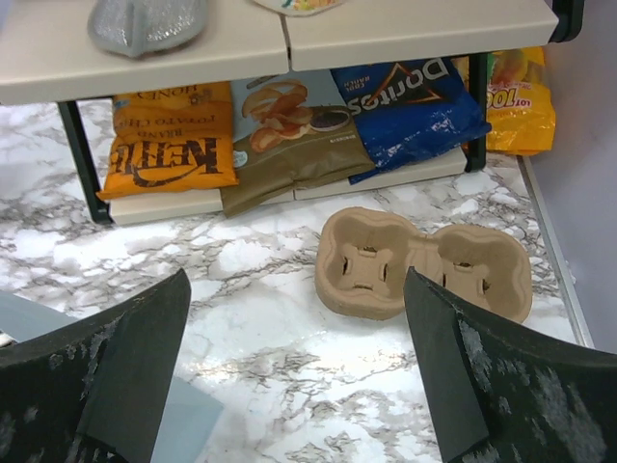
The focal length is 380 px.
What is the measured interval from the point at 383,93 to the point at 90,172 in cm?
38.7

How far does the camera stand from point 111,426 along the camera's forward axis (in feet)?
0.300

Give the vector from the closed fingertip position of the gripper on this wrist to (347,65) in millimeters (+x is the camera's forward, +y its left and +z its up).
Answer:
(170, -37, 162)

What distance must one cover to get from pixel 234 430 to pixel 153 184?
0.292 meters

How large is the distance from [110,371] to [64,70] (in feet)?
0.943

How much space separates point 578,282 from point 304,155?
39.5 centimetres

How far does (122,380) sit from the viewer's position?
97mm

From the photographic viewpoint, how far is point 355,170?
0.469 m

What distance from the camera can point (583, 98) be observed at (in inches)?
18.75

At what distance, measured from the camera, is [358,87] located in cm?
52.0

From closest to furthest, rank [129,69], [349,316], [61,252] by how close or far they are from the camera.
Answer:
[129,69] < [349,316] < [61,252]

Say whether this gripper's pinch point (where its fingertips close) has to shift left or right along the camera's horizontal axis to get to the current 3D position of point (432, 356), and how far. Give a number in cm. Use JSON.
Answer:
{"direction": "right", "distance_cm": 4.3}

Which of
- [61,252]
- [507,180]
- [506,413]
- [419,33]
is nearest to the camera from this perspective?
[506,413]

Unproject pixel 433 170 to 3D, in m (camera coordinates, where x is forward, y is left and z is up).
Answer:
(0.496, -0.160, 0.083)

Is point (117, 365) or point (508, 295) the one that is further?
point (508, 295)

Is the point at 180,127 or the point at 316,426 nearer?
the point at 316,426

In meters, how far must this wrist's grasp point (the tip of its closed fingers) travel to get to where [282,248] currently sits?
0.329

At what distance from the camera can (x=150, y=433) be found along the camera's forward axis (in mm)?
113

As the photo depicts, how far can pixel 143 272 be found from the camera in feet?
1.515

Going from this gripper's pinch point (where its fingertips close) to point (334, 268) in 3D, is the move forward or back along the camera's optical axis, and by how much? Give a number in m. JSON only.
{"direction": "forward", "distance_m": 0.242}

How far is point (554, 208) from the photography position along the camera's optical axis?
534mm

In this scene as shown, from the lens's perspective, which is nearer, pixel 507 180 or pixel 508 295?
pixel 508 295

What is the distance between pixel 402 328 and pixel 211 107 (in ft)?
1.215

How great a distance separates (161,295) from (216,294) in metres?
0.338

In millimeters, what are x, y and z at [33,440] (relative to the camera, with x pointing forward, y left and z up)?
(67, 50, -37)

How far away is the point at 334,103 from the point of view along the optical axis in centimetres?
49.1

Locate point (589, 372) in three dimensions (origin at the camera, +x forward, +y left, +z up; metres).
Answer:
(0.051, -0.038, -0.019)
